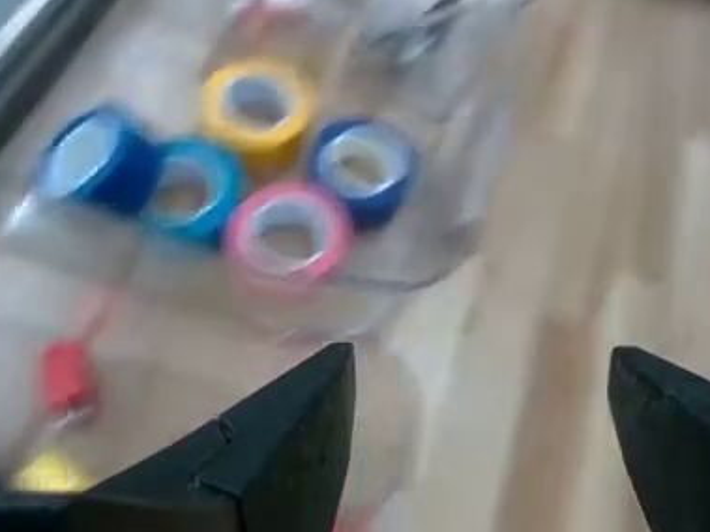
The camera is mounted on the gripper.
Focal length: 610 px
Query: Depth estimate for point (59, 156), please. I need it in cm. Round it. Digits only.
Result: 32
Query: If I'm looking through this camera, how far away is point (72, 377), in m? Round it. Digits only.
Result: 0.29
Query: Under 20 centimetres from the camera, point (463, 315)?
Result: no
